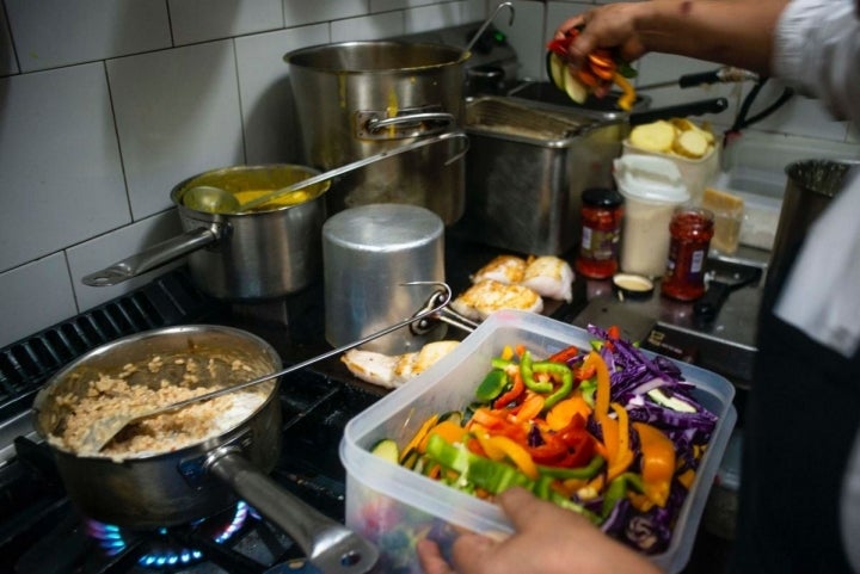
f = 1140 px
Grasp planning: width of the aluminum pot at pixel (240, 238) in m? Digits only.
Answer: 0.17
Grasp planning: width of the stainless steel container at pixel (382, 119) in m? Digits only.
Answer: 0.27
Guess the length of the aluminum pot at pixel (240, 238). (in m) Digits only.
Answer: 0.31
